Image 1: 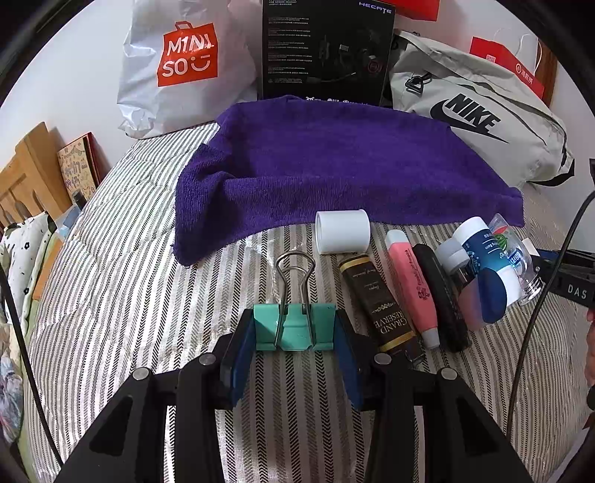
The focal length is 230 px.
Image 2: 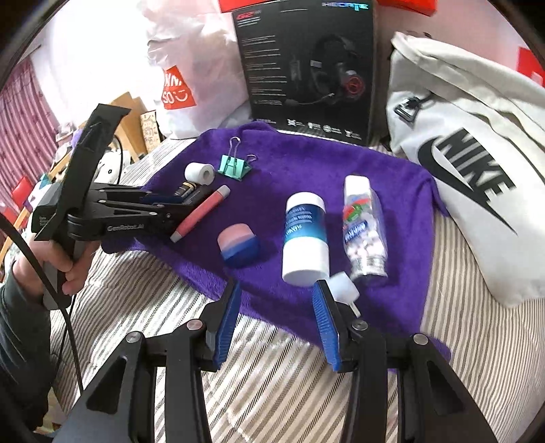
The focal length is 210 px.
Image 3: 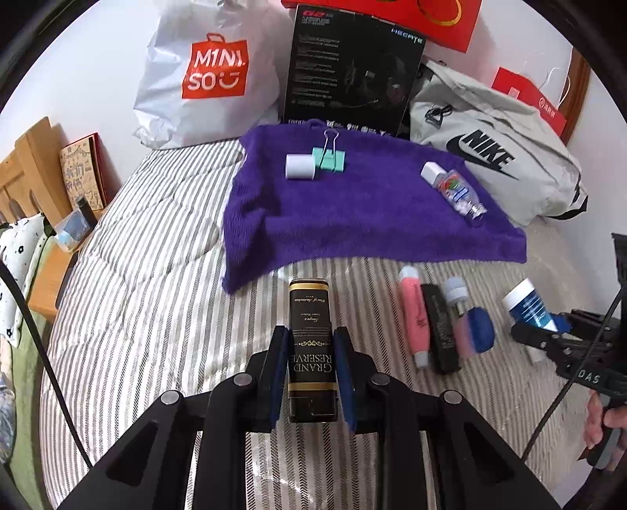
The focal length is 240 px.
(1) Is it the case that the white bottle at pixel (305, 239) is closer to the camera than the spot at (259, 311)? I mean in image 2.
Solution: no
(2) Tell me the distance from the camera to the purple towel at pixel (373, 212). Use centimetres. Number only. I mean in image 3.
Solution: 24.4
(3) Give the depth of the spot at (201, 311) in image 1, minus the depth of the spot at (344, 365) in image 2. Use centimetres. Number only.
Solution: 6.7
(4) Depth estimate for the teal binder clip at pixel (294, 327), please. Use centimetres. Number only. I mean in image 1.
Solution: 11.0
